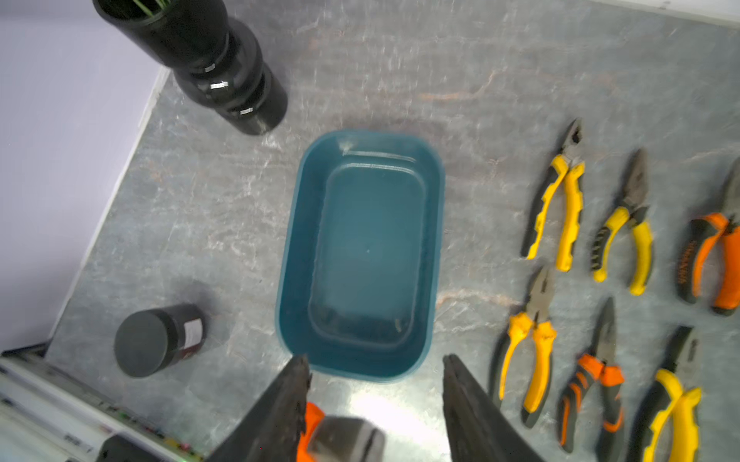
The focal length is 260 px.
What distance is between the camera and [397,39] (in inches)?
15.04

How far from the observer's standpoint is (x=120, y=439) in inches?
13.17

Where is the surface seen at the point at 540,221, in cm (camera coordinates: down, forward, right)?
(-0.3, 30.6, 19.9)

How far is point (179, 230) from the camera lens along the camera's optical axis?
0.38 metres

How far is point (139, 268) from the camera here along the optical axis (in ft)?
1.23

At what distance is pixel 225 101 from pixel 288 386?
1.031 ft

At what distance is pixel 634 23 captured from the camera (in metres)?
0.35

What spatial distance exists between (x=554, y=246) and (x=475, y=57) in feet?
0.85

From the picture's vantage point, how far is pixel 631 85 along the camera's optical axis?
33.5cm

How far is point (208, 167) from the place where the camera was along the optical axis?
385mm

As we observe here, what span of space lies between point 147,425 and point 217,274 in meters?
0.20

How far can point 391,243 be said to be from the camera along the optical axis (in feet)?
1.09

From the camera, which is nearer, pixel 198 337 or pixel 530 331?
pixel 530 331

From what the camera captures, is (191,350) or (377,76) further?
(377,76)

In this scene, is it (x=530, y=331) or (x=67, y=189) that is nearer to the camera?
(x=530, y=331)

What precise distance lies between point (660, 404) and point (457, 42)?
1.527ft

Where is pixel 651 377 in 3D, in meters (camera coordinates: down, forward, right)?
(0.158, 0.285, 0.309)
